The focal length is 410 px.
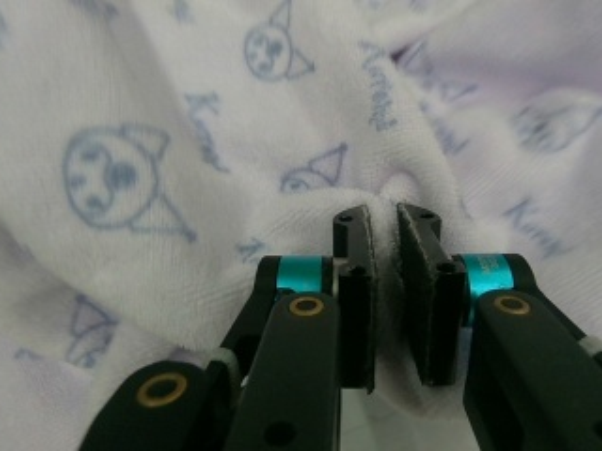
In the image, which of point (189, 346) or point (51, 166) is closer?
point (189, 346)

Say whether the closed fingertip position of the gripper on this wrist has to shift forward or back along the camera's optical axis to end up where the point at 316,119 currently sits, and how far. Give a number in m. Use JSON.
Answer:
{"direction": "forward", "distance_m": 0.031}

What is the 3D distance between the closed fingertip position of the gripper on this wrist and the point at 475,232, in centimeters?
3.0

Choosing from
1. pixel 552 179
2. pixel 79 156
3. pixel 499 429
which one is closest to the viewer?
pixel 499 429

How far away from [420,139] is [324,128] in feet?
0.108

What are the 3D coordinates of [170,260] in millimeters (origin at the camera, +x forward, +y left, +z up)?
(127, 39, -10)

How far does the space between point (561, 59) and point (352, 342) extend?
0.134 m

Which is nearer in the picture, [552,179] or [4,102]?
[552,179]

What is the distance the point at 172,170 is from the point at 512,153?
109 millimetres

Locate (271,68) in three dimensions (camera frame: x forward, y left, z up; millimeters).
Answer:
(160, 11, 61)

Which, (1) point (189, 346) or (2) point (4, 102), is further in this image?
(2) point (4, 102)

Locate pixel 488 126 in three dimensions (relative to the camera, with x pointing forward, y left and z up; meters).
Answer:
(0.135, -0.065, 0.034)

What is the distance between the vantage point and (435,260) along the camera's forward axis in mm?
82

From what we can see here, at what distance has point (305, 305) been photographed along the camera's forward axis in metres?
0.073

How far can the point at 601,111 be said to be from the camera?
0.129 meters

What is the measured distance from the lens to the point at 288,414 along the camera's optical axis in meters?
0.050

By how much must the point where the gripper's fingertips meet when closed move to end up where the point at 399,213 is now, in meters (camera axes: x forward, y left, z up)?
(0.002, -0.008, 0.010)

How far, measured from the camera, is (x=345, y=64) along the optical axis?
149 millimetres

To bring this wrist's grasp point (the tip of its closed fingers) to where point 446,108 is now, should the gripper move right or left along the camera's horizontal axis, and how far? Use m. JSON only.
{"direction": "right", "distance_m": 0.035}

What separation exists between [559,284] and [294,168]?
0.088 meters

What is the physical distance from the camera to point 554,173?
11.8cm

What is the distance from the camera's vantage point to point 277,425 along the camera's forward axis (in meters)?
0.049

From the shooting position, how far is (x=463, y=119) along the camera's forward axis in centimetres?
14.1

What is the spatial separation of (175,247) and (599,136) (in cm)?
14.0

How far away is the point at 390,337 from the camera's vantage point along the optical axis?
10.0 cm

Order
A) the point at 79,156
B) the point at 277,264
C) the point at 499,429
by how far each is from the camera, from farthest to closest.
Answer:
1. the point at 79,156
2. the point at 277,264
3. the point at 499,429
